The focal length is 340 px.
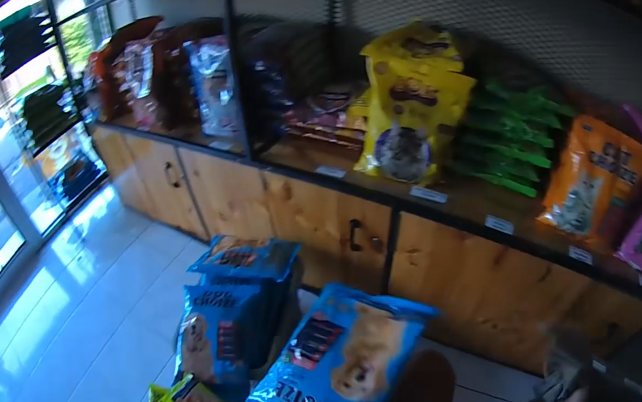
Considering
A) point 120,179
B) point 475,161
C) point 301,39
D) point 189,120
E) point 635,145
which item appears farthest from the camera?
point 120,179

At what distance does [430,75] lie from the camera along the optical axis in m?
0.594

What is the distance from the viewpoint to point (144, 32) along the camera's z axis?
3.761 feet

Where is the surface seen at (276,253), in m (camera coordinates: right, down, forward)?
(-0.126, 0.146, 0.931)

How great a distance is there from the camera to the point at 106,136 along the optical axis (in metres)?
1.310

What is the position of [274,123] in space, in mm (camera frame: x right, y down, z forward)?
(-133, -217, 916)

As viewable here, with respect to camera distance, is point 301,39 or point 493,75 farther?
point 301,39

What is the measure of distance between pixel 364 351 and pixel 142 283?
3.822 feet

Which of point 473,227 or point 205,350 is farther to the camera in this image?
point 205,350

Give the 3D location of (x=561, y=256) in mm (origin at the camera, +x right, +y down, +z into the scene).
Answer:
(496, 102, 555)

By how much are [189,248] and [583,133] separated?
1.413 m

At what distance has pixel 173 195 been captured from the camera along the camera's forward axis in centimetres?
129.9

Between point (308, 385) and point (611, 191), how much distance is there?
2.137 ft

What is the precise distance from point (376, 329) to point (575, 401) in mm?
370

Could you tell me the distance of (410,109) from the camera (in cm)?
64.1

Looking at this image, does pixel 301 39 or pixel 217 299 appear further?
pixel 301 39

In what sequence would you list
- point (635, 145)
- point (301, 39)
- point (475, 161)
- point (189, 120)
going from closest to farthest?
point (635, 145) → point (475, 161) → point (301, 39) → point (189, 120)

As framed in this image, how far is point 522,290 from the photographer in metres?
0.666

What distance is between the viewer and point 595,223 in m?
0.511

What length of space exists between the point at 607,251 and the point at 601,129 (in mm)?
287

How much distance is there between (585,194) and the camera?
0.501 m

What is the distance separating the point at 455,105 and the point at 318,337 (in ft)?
1.655

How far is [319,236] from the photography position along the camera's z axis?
96.6 centimetres
